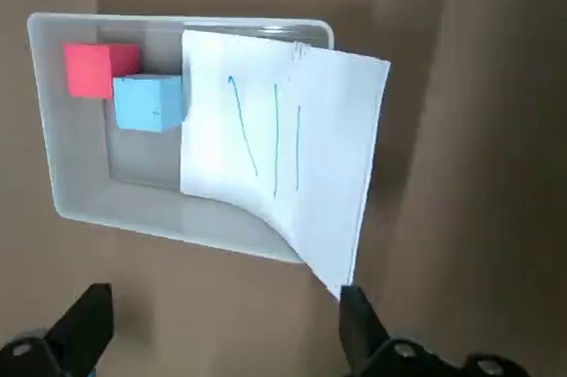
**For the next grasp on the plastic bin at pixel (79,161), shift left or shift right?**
Left, judging by the image.

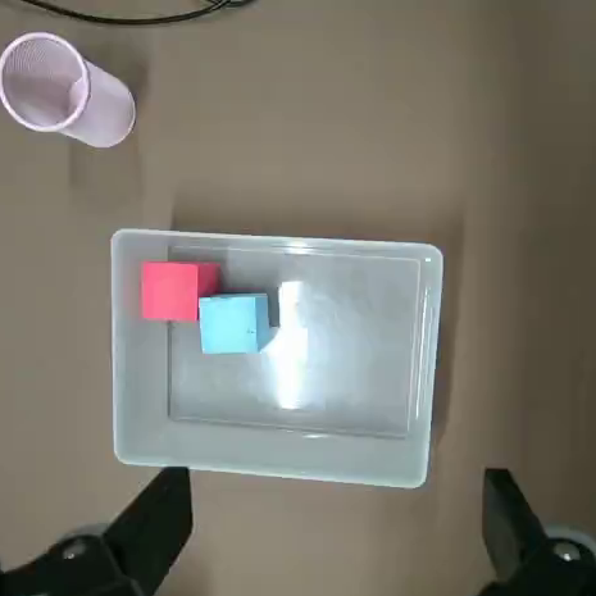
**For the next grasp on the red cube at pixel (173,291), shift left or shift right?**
Left, judging by the image.

